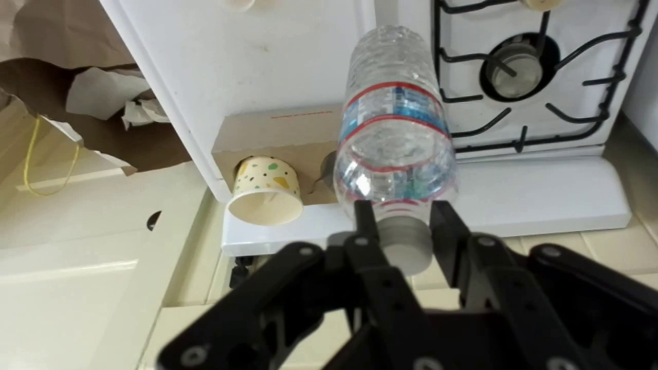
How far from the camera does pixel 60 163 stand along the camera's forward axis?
4.509ft

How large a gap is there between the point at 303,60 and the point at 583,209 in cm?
43.4

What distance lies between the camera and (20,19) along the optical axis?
0.543m

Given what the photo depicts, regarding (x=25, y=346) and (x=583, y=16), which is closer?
(x=583, y=16)

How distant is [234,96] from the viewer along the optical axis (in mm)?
479

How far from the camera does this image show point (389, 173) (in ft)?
0.602

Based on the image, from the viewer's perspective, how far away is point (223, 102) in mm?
486

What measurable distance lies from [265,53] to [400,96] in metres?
0.275

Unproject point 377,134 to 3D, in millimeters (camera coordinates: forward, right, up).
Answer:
(193, 23, 27)

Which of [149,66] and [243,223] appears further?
[243,223]

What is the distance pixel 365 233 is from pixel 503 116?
0.436 meters

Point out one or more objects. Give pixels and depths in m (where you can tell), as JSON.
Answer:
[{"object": "water bottle", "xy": [393, 118]}, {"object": "grate", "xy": [437, 31], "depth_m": 0.449}]

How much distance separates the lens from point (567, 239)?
0.545 meters

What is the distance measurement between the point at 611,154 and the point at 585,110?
0.125m

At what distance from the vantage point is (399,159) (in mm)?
185

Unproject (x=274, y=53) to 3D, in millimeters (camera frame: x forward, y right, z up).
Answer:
(436, -66, 154)

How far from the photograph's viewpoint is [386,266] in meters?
0.106

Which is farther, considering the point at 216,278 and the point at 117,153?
the point at 117,153
